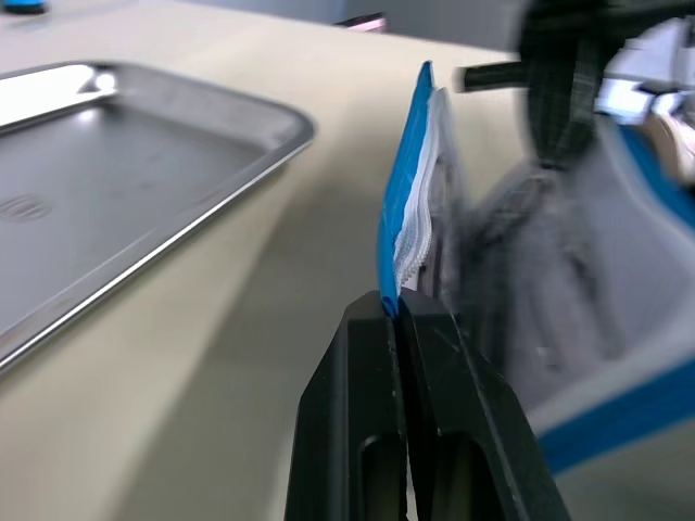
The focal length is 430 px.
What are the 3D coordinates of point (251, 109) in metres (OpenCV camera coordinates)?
(-0.067, -0.106, 0.301)

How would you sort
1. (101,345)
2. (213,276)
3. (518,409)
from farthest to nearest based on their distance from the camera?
(213,276)
(101,345)
(518,409)

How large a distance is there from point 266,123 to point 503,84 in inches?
6.21

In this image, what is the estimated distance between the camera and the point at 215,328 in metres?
0.17

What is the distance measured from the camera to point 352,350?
69 millimetres

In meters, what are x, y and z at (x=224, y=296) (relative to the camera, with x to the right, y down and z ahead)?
(-0.051, 0.016, 0.180)

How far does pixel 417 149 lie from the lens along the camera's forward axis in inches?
4.97

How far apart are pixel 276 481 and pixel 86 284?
0.316 ft

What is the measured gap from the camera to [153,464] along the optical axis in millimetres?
125

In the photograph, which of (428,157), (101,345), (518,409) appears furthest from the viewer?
(101,345)

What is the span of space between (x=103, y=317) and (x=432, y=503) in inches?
5.88

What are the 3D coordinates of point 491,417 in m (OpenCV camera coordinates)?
(0.021, 0.023, 0.060)

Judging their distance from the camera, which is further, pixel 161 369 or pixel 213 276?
pixel 213 276

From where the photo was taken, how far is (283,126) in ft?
0.95

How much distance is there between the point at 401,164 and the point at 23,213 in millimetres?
204

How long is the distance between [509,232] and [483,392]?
0.461 ft

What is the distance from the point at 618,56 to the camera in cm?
18.7

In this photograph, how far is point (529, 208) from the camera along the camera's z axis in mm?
188

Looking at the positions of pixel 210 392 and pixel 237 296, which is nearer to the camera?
pixel 210 392

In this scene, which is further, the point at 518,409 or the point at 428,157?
the point at 428,157

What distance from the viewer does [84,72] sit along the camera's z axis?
0.32 metres

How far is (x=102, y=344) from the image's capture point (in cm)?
15.6

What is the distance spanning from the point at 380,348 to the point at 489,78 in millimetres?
199
